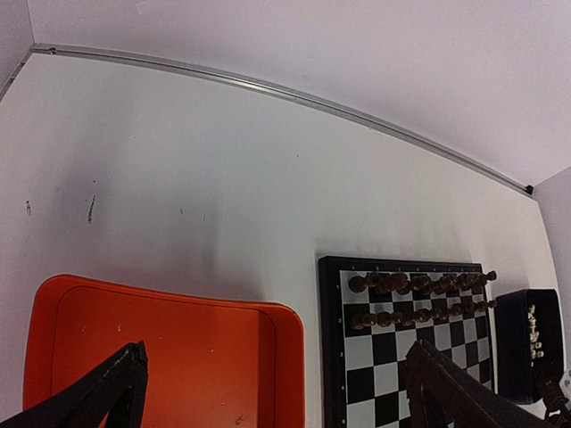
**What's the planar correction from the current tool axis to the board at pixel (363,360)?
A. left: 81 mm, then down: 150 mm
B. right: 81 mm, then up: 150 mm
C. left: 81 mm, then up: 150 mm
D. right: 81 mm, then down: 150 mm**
D

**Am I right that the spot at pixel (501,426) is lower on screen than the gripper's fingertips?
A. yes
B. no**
A

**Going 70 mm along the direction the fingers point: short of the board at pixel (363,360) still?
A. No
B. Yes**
B

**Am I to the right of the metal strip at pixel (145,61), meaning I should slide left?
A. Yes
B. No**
A

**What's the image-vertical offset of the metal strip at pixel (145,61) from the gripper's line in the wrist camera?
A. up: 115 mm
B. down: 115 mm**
A

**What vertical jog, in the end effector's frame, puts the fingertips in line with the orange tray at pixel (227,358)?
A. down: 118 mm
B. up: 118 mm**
A

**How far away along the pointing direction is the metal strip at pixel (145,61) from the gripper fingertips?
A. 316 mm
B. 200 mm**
A

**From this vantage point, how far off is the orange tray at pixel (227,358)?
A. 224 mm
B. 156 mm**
A

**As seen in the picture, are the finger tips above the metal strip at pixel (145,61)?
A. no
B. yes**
A

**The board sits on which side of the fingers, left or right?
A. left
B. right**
B

